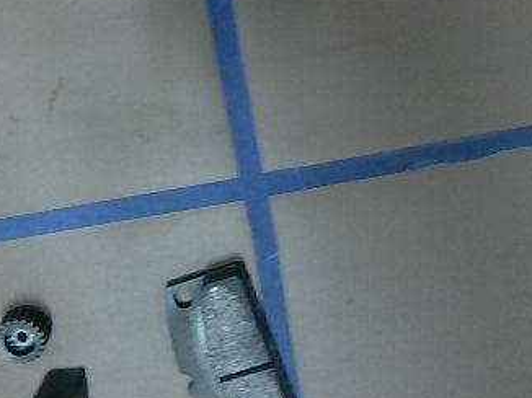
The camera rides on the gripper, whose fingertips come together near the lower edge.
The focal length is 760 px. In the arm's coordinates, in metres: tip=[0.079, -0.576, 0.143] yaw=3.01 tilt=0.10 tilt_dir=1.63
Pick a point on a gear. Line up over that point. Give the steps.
Gear: pixel (25, 330)
Going straight down, the gripper lands at: (281, 173)
Offset right in the picture ≈ -0.107 m
Offset up in the picture ≈ -0.062 m
Picture right, in the arm's axes = (cos(yaw), sin(yaw)) = (cos(3.01), sin(3.01)) = (-0.991, 0.131)
Picture up, in the arm's axes = (-sin(yaw), cos(yaw)) = (-0.131, -0.991)
Move = offset right × picture right + offset up × picture up = -0.107 × (-0.991, 0.131) + (-0.062) × (-0.131, -0.991) = (0.114, 0.047) m
Target = tip + move = (0.079, -0.576) + (0.114, 0.047) = (0.193, -0.529) m
Distance to move = √(0.114² + 0.047²) = 0.123 m
Lined up before the move (within 0.02 m)? 0.123 ≥ 0.02, so no
